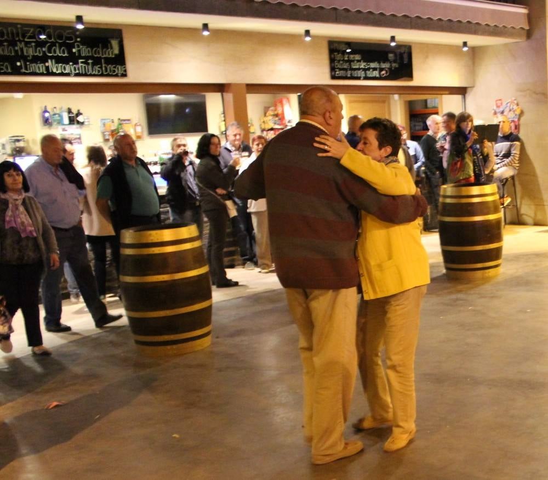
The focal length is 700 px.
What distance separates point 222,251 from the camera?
7434 millimetres

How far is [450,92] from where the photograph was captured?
12.2m

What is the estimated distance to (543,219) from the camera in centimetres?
1119

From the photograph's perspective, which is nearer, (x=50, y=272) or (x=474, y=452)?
(x=474, y=452)

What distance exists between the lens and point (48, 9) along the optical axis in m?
6.92

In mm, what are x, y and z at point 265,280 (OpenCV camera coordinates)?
(-95, 456, 7910)

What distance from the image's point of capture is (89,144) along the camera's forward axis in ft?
31.2

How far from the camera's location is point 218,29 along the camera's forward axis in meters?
8.96

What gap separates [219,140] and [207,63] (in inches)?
75.1

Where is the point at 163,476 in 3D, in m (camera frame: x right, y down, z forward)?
(-0.51, 1.10, 3.28)

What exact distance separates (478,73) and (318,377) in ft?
33.7

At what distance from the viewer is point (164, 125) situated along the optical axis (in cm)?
1016

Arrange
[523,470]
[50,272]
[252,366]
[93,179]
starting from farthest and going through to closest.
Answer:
1. [93,179]
2. [50,272]
3. [252,366]
4. [523,470]

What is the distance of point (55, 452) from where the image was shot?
368cm

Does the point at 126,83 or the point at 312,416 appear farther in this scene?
the point at 126,83

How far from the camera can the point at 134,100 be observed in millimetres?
9492

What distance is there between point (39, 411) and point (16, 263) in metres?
1.40

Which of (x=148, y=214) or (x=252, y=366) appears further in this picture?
(x=148, y=214)

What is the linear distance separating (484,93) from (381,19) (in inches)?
134

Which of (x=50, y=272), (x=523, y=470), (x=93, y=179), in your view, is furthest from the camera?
(x=93, y=179)

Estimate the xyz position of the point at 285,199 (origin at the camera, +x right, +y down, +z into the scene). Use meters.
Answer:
(0.05, -0.18, 3.09)

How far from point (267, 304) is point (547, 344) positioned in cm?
272

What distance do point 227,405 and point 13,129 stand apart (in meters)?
6.20
